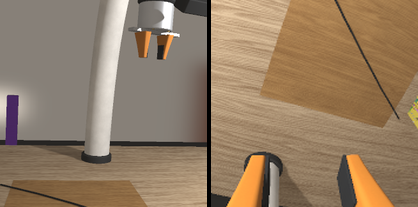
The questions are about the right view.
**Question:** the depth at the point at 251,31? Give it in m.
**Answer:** 0.349 meters.

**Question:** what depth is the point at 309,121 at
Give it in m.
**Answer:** 0.463 meters.

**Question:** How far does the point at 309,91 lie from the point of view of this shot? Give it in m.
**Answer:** 0.423 meters.

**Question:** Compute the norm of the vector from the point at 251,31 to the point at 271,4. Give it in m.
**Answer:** 0.055 meters.

